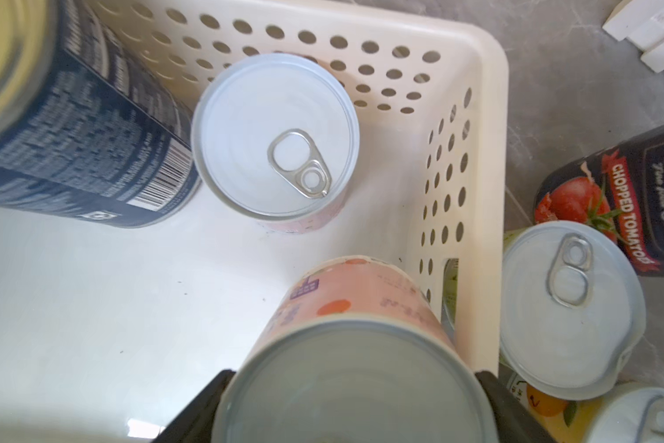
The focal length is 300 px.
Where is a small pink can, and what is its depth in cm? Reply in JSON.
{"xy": [276, 133], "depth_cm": 13.8}
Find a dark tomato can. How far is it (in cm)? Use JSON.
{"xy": [651, 206], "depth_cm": 13.0}
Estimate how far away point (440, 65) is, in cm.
14.6
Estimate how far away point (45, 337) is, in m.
0.175
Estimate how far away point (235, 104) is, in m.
0.138
